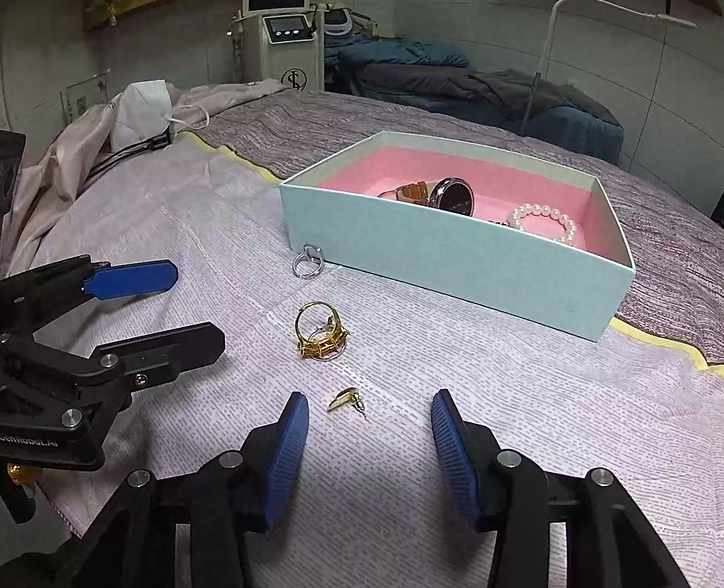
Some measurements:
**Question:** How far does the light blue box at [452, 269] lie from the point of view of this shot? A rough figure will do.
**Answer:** 16cm or so.

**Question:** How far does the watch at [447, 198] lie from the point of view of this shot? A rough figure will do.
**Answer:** 21cm or so.

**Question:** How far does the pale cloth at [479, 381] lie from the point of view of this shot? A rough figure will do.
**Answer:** 13cm or so.

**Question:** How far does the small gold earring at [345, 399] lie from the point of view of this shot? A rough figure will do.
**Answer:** 13cm or so.

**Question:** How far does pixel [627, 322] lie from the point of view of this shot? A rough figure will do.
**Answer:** 15cm or so.

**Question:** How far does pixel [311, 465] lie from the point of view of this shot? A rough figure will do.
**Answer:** 11cm or so.

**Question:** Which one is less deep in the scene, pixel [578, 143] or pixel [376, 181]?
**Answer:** Closer: pixel [376, 181]

